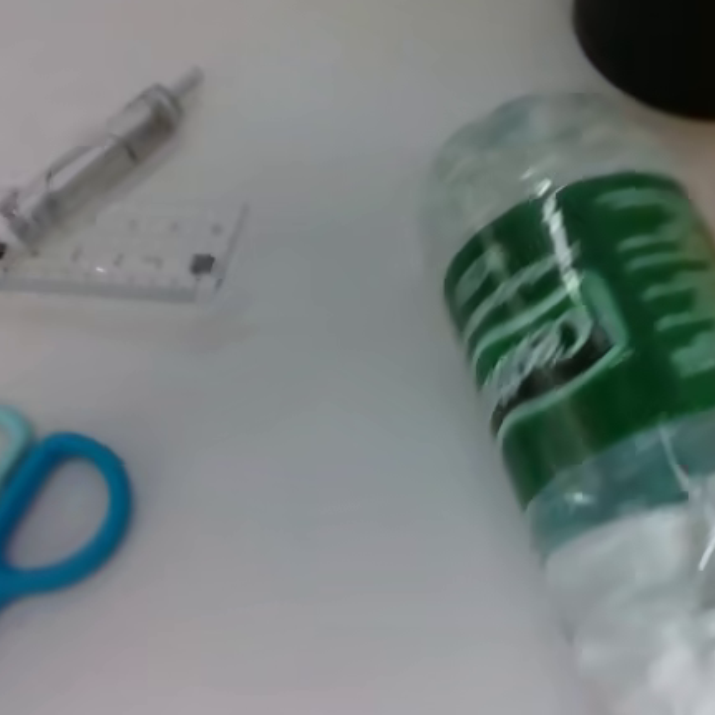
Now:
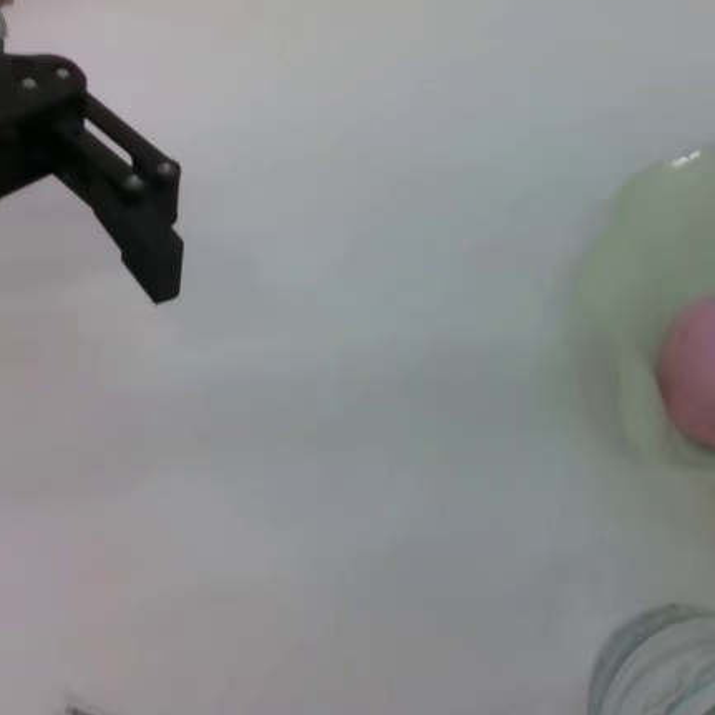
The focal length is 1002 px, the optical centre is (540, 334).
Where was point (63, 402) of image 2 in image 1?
out of view
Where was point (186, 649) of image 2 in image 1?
out of view
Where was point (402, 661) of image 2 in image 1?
[64, 54]
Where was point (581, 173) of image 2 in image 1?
out of view
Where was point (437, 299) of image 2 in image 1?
out of view
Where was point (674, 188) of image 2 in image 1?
out of view
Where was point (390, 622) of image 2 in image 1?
[41, 23]
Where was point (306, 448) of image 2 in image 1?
out of view
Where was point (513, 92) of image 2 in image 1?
out of view
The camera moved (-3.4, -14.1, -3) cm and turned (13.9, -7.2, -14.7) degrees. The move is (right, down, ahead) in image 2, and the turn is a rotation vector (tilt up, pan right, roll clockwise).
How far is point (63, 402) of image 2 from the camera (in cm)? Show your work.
Same point in image 1: out of view, so can't triangulate
Depth ~ 39.0 cm
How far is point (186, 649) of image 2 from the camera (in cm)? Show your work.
Same point in image 1: out of view, so can't triangulate
Depth ~ 33.0 cm
